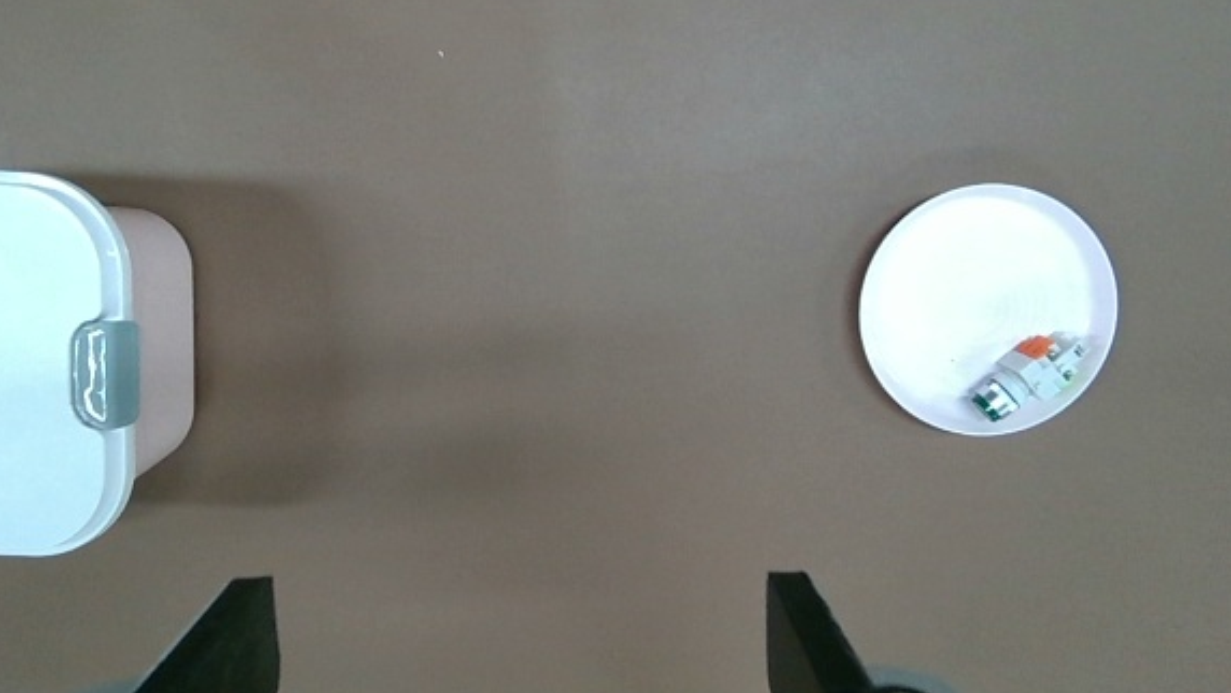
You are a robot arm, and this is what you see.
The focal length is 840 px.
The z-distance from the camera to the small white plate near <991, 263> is 61 cm.
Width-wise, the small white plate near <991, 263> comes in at 19 cm.
